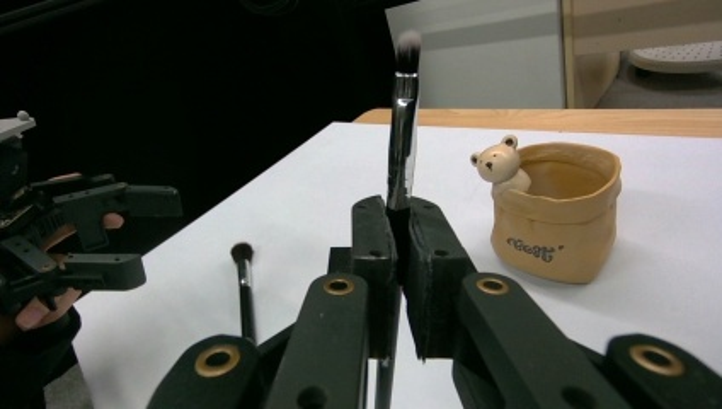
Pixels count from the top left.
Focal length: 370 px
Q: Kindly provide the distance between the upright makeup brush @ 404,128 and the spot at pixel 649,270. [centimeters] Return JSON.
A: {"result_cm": 25.2}
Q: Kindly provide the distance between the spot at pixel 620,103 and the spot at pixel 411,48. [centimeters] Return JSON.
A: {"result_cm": 185.9}
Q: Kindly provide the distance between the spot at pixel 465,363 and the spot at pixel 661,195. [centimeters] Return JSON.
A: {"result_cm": 31.7}
